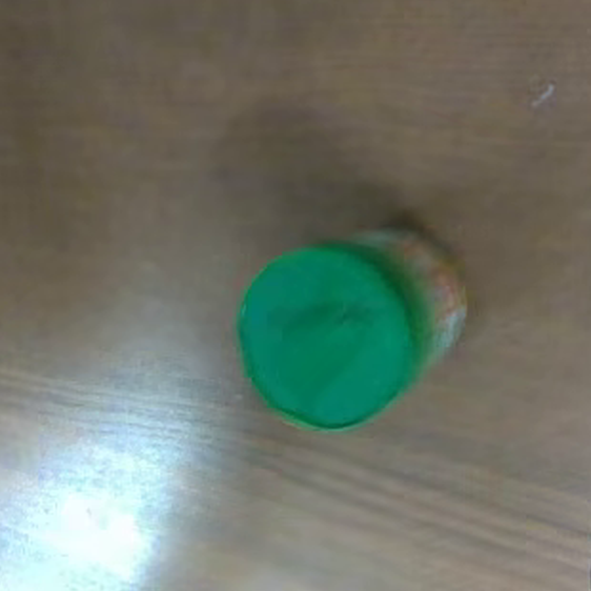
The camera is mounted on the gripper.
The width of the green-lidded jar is 0.061 meters.
